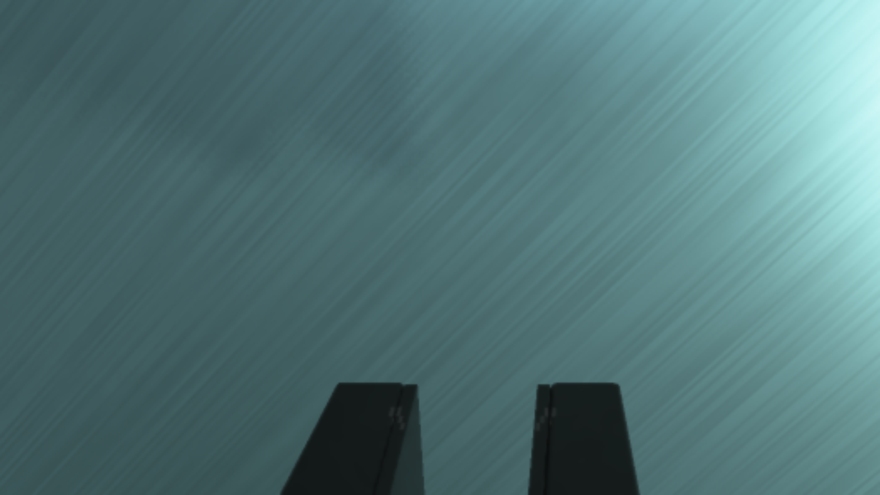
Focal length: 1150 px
tool tip to pixel column 79, row 363 (cm): 8.7
finger-to-pixel column 66, row 371 gap (cm): 8.9
